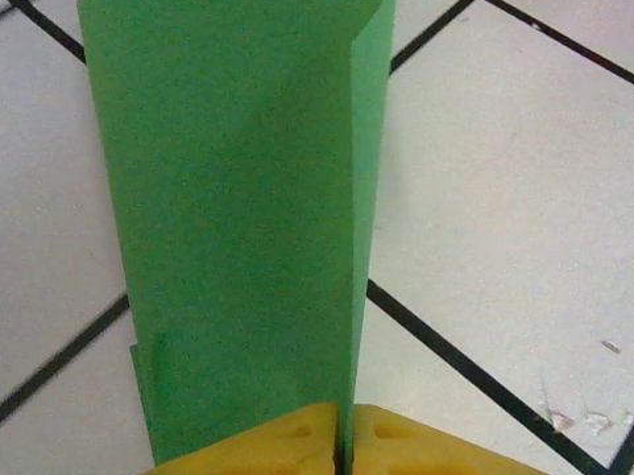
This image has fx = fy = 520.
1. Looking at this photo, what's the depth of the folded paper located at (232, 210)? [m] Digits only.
0.124
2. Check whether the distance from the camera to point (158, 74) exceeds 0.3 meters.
no
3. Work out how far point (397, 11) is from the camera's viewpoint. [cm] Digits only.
15.8
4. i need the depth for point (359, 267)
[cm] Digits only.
12.0
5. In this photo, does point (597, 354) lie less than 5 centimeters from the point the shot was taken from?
no
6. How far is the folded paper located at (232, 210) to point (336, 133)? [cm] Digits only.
3.4
